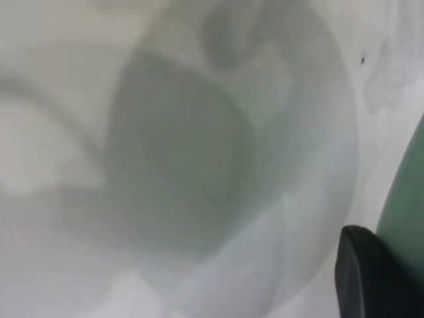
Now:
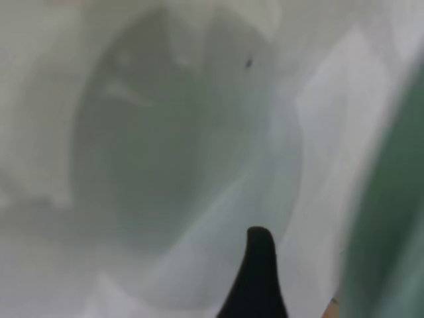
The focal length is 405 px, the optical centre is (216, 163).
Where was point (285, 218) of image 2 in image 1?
[373, 219]
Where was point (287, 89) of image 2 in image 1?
[392, 92]
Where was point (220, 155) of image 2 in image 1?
[328, 144]
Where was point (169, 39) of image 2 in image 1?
[304, 26]
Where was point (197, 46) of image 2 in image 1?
[325, 36]
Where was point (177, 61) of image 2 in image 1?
[307, 48]
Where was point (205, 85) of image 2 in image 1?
[326, 75]
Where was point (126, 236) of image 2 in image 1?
[244, 205]
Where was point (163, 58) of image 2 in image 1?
[297, 43]
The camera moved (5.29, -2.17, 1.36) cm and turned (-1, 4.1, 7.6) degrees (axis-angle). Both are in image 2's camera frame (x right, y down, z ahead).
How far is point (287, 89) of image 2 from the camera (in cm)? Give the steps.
Match in image 1: (392, 92)
Lens distortion: small
Corrected for the turn = (392, 92) rotated by (1, -4.1, -7.6) degrees = (348, 66)
Shift in x = 348 - 287 = 61 px
Pixels from centre = 348 - 216 = 132 px
Depth = (focal length * move right - pixels from centre * move ahead) / shift = (405 * 5.29 - 132 * 1.36) / 61 = (2142.45 - 179.52) / 61 = 1962.93 / 61 = 32.2 cm
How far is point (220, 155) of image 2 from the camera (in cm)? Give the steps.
Match in image 1: (328, 144)
Lens distortion: small
Corrected for the turn = (328, 144) rotated by (1, -4.1, -7.6) degrees = (294, 125)
Shift in x = 294 - 220 = 74 px
Pixels from centre = 294 - 216 = 78 px
Depth = (focal length * move right - pixels from centre * move ahead) / shift = (405 * 5.29 - 78 * 1.36) / 74 = (2142.45 - 106.08) / 74 = 2036.37 / 74 = 27.5 cm
